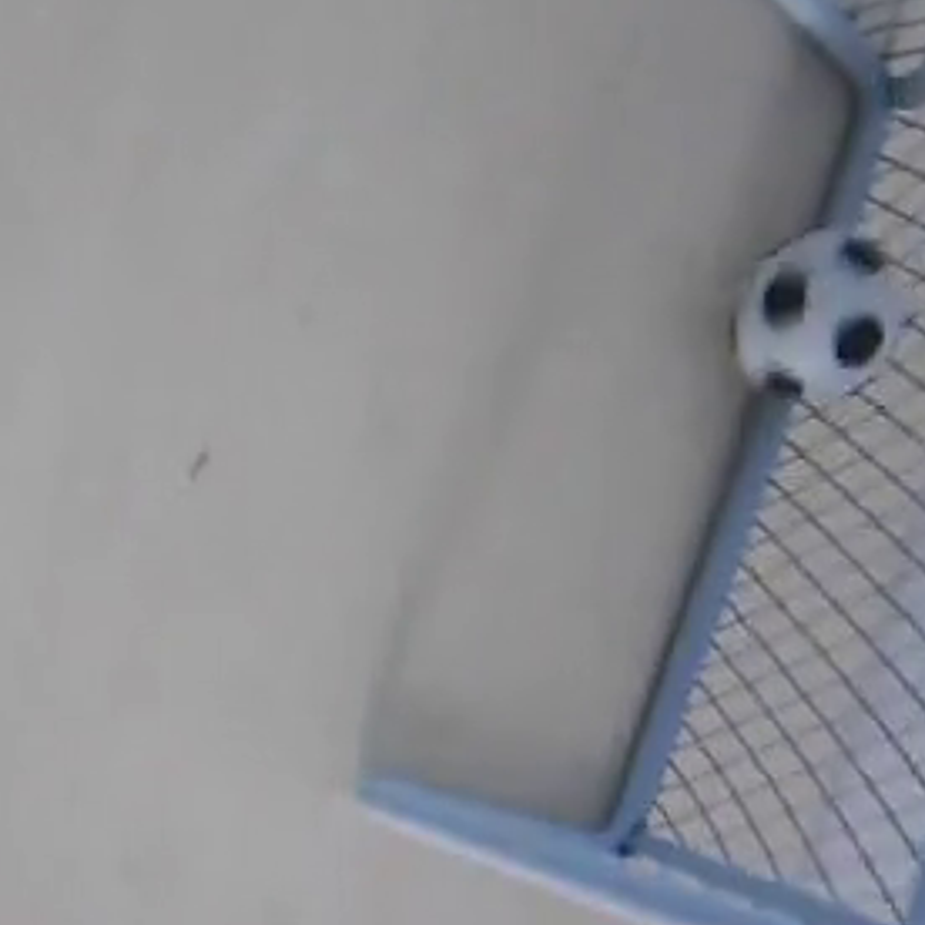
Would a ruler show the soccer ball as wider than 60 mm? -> No.
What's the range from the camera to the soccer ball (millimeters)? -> Approximately 381 mm.
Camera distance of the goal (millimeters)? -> Approximately 291 mm.
